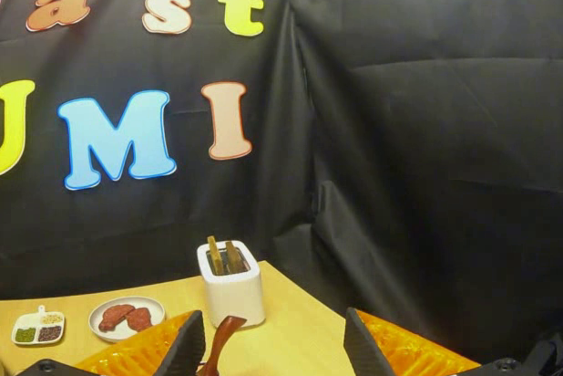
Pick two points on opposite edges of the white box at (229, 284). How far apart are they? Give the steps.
Physical size ≈ 11.0 cm
Edges: (206, 289), (261, 279)
Size in pixels = √((261 - 206)² + (289 - 279)²) = 56 px
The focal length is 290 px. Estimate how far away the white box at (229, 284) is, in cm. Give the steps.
Distance from the camera = focal length × physical size / size in pixels = 290 × 11.0 / 56 = 57.0 cm
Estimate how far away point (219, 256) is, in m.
0.55
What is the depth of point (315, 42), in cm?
100.5
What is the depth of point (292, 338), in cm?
52.8
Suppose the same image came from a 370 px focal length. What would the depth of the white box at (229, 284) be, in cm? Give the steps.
Distance from the camera = focal length × physical size / size in pixels = 370 × 11.0 / 56 = 72.7 cm
